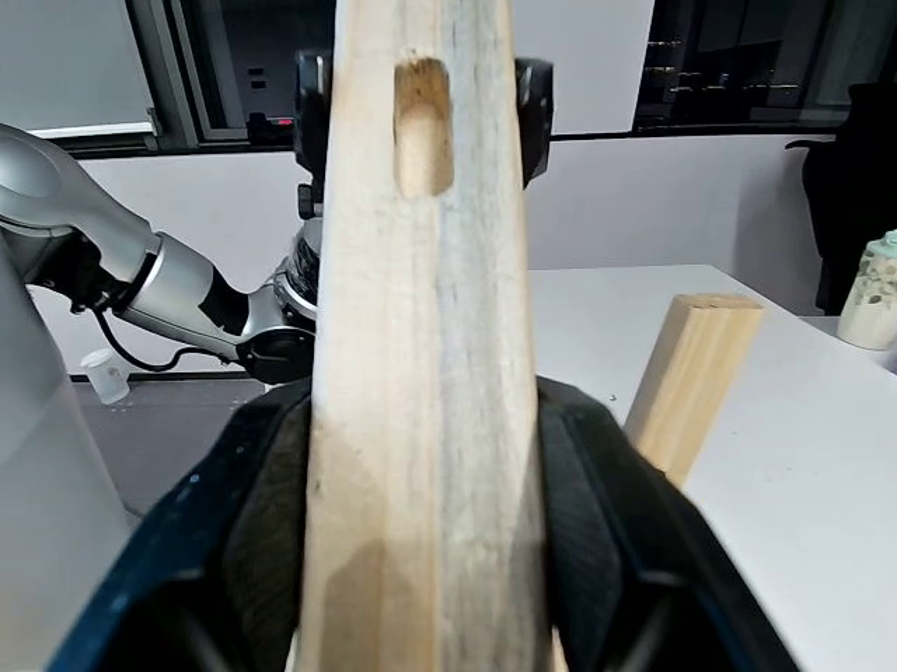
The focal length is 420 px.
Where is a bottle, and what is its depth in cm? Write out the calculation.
Pixel: (866, 325)
Endpoints: (866, 247), (866, 347)
Apparent size = 347 - 247 = 100 px
Physical size ≈ 13.6 cm
Distance = focal length × physical size / apparent size = 420 × 13.6 / 100 = 57.1 cm
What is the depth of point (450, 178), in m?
0.085
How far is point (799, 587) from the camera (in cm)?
30.2
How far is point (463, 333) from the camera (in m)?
0.077
